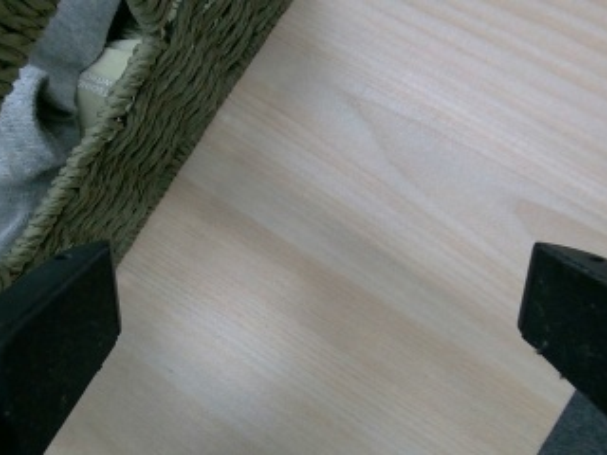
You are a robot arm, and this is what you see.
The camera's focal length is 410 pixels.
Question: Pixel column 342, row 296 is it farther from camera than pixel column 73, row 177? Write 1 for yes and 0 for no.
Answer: 1

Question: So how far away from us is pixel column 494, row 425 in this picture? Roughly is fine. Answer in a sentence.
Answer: The range from the camera to pixel column 494, row 425 is 7 in.

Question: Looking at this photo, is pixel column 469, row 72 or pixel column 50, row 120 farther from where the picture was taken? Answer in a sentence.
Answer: Depth comparison of pixel column 469, row 72 and pixel column 50, row 120: the farther is pixel column 469, row 72.

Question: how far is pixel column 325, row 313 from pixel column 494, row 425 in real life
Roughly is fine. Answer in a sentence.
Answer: The distance from pixel column 494, row 425 to pixel column 325, row 313 is 3 in.

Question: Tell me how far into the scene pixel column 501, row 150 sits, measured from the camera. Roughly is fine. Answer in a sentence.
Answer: Pixel column 501, row 150 is at a depth of 7 in.

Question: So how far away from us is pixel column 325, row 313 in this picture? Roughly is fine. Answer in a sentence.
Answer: In camera coordinates, pixel column 325, row 313 has a depth of 7 in.

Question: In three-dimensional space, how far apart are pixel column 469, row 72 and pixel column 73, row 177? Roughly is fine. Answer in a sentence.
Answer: Going straight from pixel column 469, row 72 to pixel column 73, row 177 covers 6 in.

